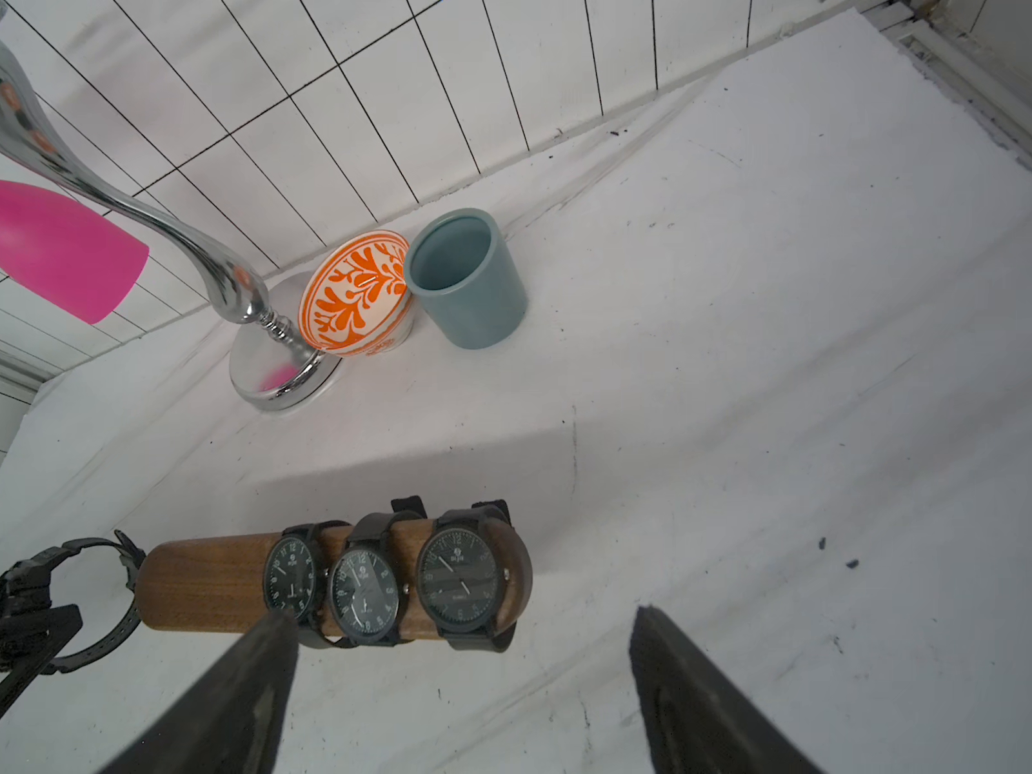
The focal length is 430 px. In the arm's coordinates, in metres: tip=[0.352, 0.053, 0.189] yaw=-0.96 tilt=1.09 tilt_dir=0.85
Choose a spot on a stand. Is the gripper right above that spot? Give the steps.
Stand: at (209, 579)
Where the gripper would land: (601, 668)
Offset right in the picture ≈ -0.205 m
Offset up in the picture ≈ 0.041 m
Picture right, in the arm's axes = (cos(yaw), sin(yaw)) = (cos(-0.96), sin(-0.96)) = (0.574, -0.819)
Picture up, in the arm's axes = (-sin(yaw), cos(yaw)) = (0.819, 0.574)
Move = offset right * picture right + offset up * picture up = -0.205 * (0.574, -0.819) + 0.041 * (0.819, 0.574) = (-0.084, 0.191) m
Target = tip + move = (0.352, 0.053) + (-0.084, 0.191) = (0.268, 0.244) m
Distance to move = sqrt((-0.084)^2 + 0.191^2) = 0.209 m
Lined up (within 0.02 m)? 0.209 >= 0.02, so no
